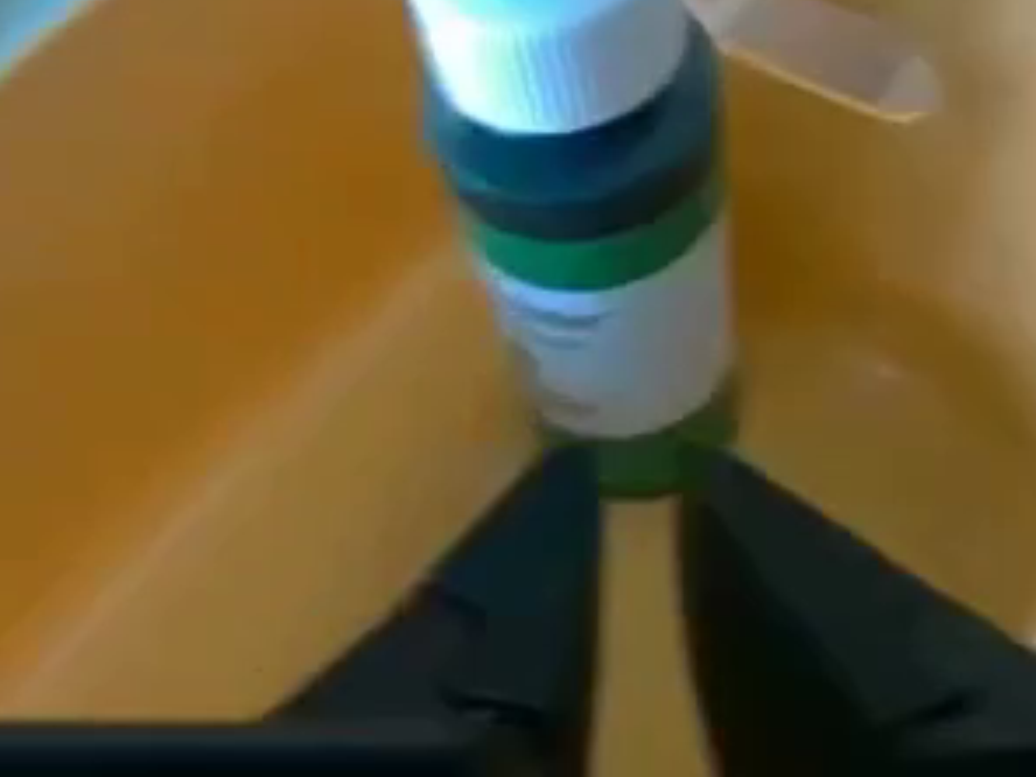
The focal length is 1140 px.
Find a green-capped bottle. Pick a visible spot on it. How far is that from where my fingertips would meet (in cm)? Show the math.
Where the fingertips would meet: at (655, 500), depth ≈ 11.0 cm
Green-capped bottle: at (568, 50), depth ≈ 9.8 cm
Forward = object depth − fingertip depth = 9.8 − 11.0 = -1.2 cm
Right of the fingertips ≈ -0.9 cm
Down from the fingertips ≈ -4.1 cm
Total distance = √(forward² + right² + down²) = √((-1.2)² + (-0.9)² + (-4.1)²) = 4.4 cm
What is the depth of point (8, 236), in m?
0.167
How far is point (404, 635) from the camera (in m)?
0.067
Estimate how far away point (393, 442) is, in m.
0.197
